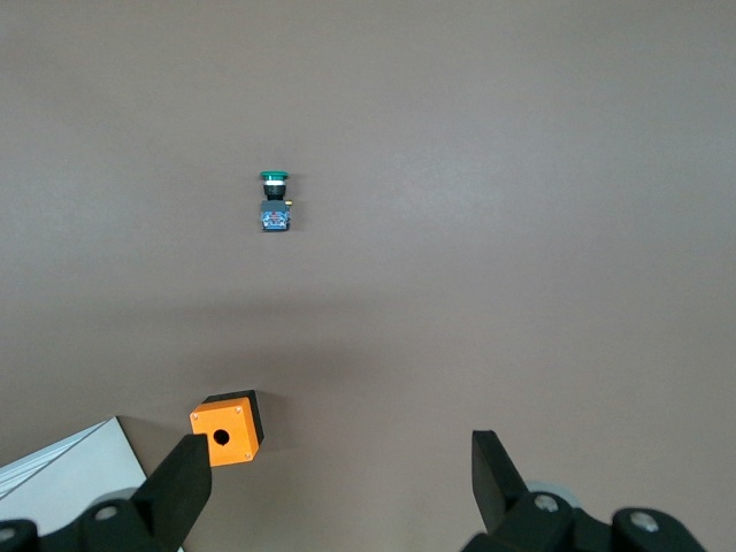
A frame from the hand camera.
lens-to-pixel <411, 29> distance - 23.4 inches.
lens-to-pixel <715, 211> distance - 24.2 inches.
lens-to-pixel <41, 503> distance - 19.0 inches.
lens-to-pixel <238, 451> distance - 23.4 inches.
